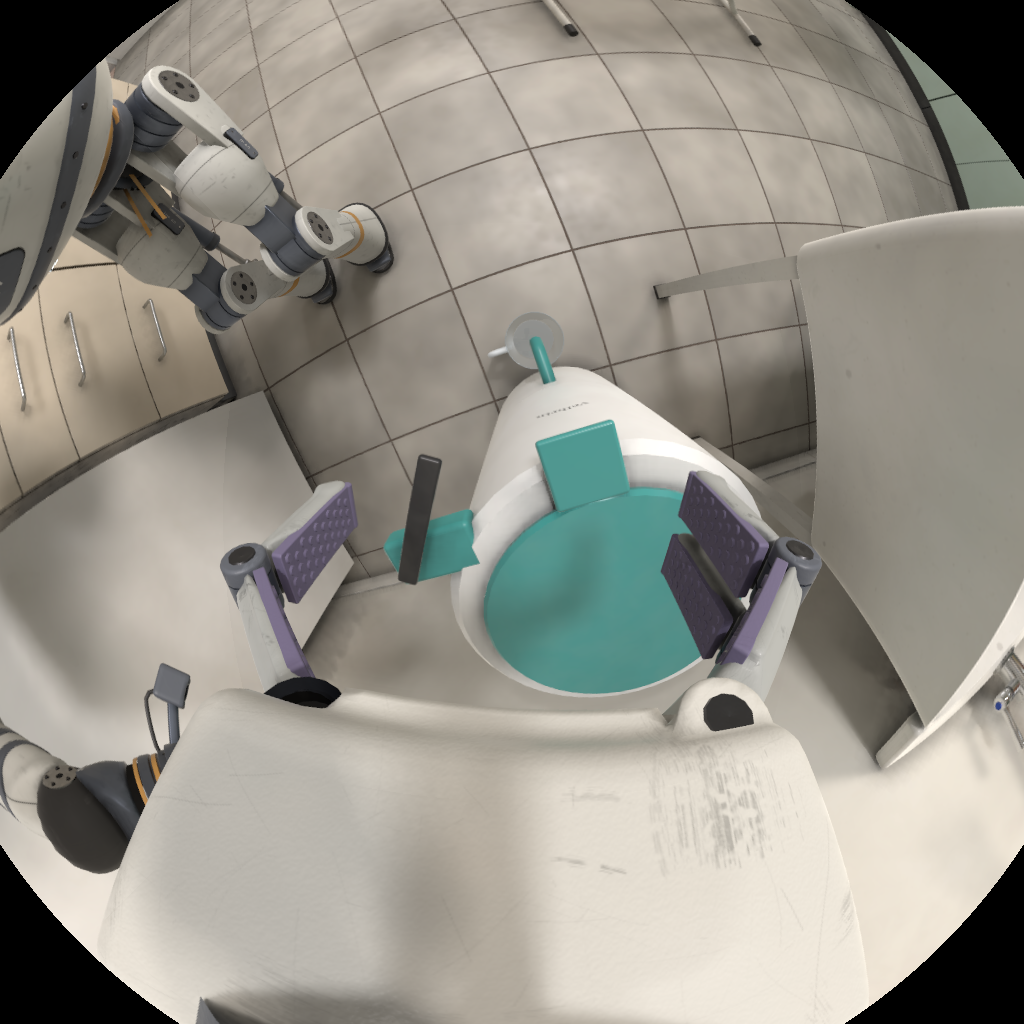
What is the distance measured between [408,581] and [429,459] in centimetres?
11.3

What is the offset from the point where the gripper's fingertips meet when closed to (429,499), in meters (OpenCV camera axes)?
(-0.062, -0.010, 0.135)

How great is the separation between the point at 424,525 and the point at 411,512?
0.56 inches

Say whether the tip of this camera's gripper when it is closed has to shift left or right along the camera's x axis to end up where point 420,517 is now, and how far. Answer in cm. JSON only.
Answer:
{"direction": "left", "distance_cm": 7.0}

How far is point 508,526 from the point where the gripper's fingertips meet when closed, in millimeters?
178

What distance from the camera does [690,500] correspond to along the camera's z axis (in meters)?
0.116

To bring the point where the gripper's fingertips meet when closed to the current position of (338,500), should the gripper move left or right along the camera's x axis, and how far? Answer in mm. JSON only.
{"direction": "left", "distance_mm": 61}

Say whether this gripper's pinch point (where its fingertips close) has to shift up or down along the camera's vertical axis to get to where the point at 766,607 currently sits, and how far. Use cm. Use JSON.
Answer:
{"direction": "down", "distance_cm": 1.8}

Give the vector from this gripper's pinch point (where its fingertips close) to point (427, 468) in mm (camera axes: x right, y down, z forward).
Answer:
(-61, -31, 123)

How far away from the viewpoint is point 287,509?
842 millimetres

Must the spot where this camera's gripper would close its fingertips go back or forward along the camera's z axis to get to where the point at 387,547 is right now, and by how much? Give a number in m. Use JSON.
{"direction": "forward", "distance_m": 0.194}

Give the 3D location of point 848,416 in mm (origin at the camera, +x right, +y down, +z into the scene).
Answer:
(381, -108, 283)

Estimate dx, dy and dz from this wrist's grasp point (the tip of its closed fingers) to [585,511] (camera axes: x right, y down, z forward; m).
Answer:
(0.056, -0.001, 0.152)

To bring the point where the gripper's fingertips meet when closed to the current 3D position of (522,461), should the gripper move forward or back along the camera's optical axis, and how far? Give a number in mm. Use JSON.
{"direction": "forward", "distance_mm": 189}

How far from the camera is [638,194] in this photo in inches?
24.05

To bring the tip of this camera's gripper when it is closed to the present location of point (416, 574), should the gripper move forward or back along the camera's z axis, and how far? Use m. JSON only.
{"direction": "forward", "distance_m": 0.169}

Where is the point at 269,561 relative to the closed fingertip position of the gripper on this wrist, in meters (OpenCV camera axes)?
(-0.069, 0.013, -0.044)

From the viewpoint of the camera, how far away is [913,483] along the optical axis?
7.75 inches

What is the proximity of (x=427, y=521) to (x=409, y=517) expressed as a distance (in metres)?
0.014

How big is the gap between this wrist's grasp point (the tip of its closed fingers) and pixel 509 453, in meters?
0.252
